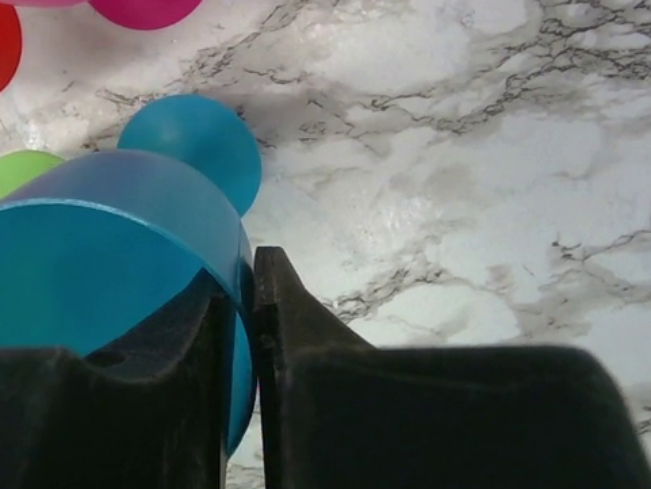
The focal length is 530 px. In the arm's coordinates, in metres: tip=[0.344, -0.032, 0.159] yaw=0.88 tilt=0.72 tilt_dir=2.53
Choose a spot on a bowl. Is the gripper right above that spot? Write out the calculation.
Bowl: at (66, 268)
Going straight down, the gripper lands at: (272, 179)
Error right in the picture ≈ -0.059 m
Error up in the picture ≈ -0.010 m
Picture right, in the arm's axes = (cos(yaw), sin(yaw)) = (cos(0.88), sin(0.88)) = (0.637, 0.771)
Picture up, in the arm's axes = (-sin(yaw), cos(yaw)) = (-0.771, 0.637)
Move = error right × picture right + error up × picture up = -0.059 × (0.637, 0.771) + (-0.010) × (-0.771, 0.637) = (-0.030, -0.052) m
New position = tip + move = (0.344, -0.032) + (-0.030, -0.052) = (0.314, -0.084) m
Length of the move = √((-0.030)² + (-0.052)²) = 0.060 m
Lined up (within 0.02 m)? 0.060 ≥ 0.02, so no
